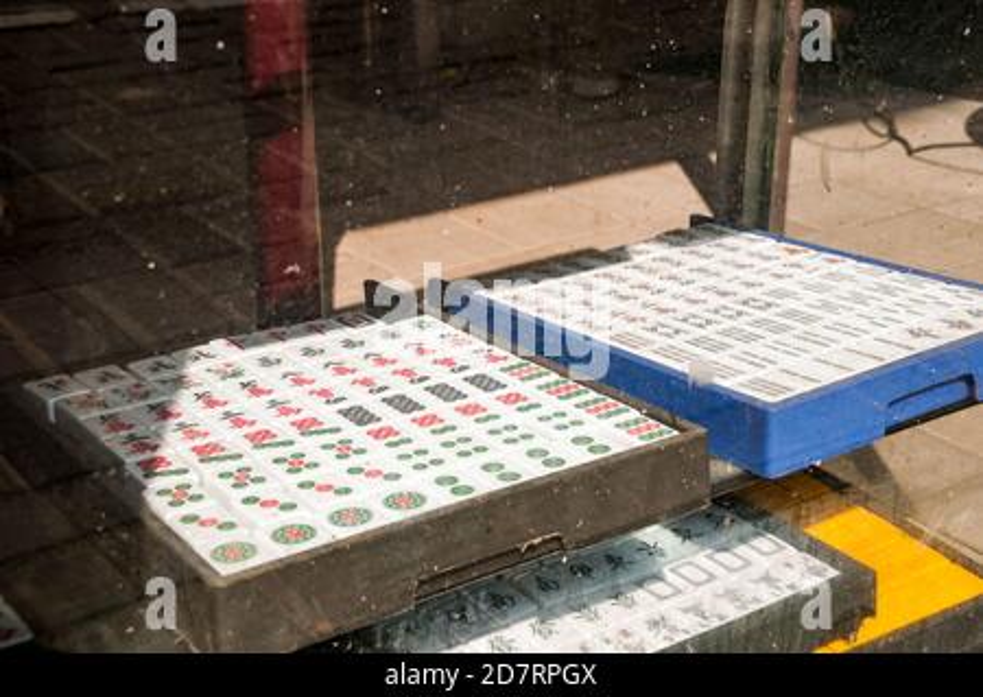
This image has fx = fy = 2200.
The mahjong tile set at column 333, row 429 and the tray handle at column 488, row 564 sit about 0.5 feet from each other.
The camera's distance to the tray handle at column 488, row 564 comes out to 4.0 feet.
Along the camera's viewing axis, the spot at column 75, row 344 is 4.7 feet out.
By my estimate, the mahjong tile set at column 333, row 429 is 4.4 feet from the camera.
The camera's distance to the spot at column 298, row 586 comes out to 3.8 feet.
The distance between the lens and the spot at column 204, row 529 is 3.9 feet.
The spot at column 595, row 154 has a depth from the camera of 5.8 feet.
